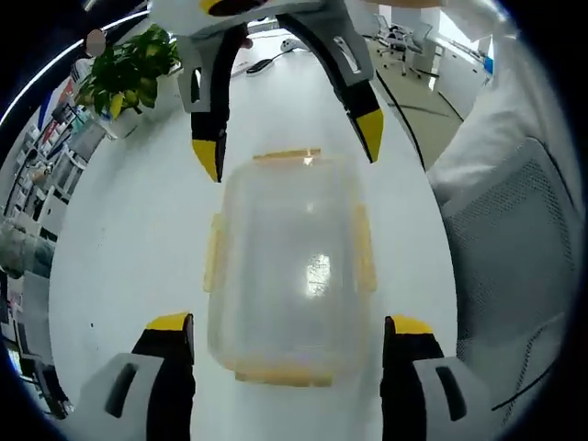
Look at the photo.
camera-nearest of the container at column 288, row 272 and the spot at column 140, row 235:
The container at column 288, row 272
measured distance the container at column 288, row 272 to the spot at column 191, row 109:
17 cm
the spot at column 180, row 225 camera distance:
24 cm
